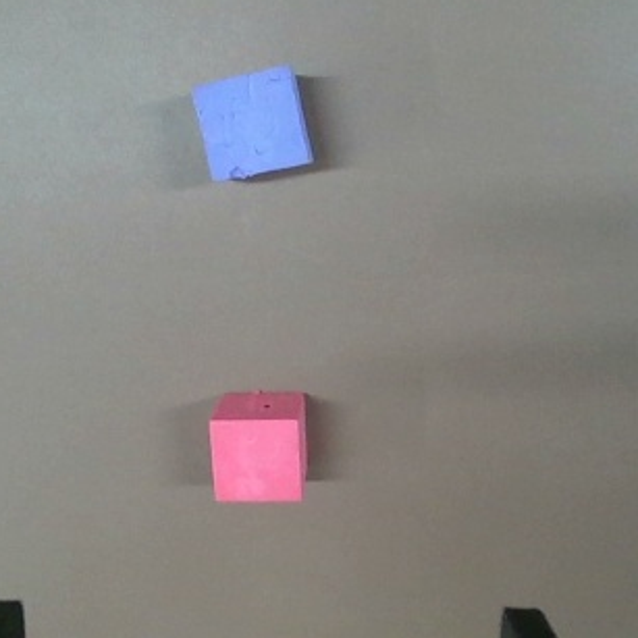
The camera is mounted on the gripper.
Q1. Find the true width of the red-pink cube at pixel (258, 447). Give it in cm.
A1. 6.6 cm.

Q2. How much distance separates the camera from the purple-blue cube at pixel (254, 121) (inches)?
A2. 19.3 in.

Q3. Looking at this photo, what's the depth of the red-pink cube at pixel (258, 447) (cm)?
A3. 54.2 cm.

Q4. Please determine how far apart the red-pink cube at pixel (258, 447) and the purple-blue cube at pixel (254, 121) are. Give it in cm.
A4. 21.1 cm.

